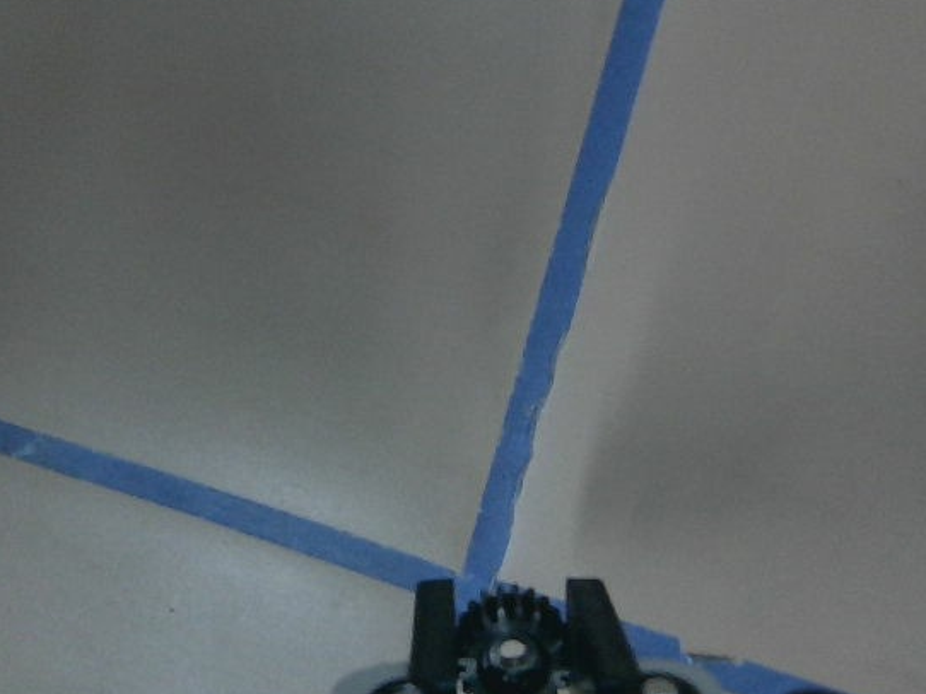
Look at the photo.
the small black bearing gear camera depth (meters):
0.146
